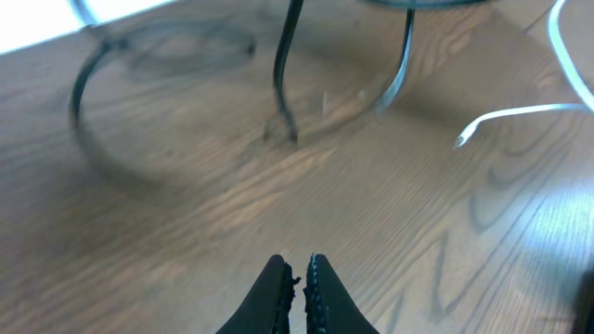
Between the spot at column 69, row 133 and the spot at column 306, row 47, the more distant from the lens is the spot at column 306, row 47.
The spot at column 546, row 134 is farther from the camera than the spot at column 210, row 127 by 17 cm.
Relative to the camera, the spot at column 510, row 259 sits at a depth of 41 cm.
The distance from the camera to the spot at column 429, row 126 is 49 cm.
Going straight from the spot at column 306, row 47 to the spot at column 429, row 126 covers 24 cm.
